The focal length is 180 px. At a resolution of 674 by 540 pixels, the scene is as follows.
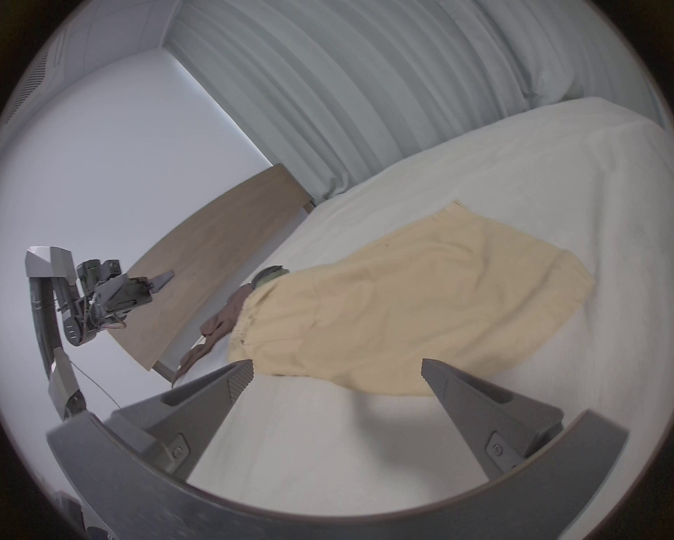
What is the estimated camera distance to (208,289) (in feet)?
2.682

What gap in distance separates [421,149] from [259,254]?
43.46 inches

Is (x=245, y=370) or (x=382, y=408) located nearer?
(x=245, y=370)

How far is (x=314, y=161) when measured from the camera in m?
1.136

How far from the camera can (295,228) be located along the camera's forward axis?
1262mm

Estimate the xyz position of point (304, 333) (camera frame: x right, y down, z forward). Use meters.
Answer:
(-0.045, 0.089, 0.253)

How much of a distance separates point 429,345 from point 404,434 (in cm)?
6.9

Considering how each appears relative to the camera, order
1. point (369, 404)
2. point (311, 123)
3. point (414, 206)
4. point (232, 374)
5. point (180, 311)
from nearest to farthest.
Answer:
point (232, 374) → point (369, 404) → point (414, 206) → point (180, 311) → point (311, 123)

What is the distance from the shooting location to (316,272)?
0.299 meters

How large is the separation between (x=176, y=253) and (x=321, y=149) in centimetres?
106.6

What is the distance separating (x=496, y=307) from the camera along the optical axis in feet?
0.360

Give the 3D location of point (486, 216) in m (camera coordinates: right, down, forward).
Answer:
(0.204, -0.073, 0.198)

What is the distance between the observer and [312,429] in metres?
0.143

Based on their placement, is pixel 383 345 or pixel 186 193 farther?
pixel 186 193

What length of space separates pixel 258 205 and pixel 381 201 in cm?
87.7

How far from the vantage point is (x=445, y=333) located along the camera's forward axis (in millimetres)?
123

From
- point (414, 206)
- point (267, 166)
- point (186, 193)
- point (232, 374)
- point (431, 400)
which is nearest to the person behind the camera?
point (232, 374)

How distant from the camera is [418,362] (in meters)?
0.122

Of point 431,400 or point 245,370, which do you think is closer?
point 245,370

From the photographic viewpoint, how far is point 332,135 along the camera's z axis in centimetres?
97.6

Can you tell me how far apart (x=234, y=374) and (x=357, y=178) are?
1.263m

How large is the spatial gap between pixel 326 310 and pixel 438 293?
0.156 meters

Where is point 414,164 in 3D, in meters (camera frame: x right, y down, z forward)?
(0.336, -0.455, 0.674)
